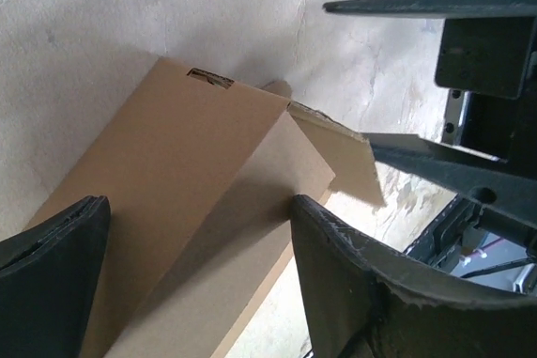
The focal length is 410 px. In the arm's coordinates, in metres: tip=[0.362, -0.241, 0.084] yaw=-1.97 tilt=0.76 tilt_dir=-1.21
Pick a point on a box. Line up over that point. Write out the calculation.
Box: pixel (203, 156)
Where the gripper would land: (198, 204)
Gap right in the image: about -0.001 m
Gap up in the image: about 0.020 m
Image right, in the arm's axes = (cos(yaw), sin(yaw)) = (cos(-1.97), sin(-1.97)) = (-0.389, -0.921)
Image up, in the arm's axes = (-sin(yaw), cos(yaw)) = (0.921, -0.389)
Move = gap right * image right + gap up * image up = -0.001 * (-0.389, -0.921) + 0.020 * (0.921, -0.389) = (0.019, -0.007) m
Target = tip + move = (0.362, -0.241) + (0.019, -0.007) = (0.381, -0.248) m
Length of the move = sqrt(0.019^2 + (-0.007)^2) = 0.02025 m
Already lined up (within 0.02 m)? 0.02025 >= 0.02, so no
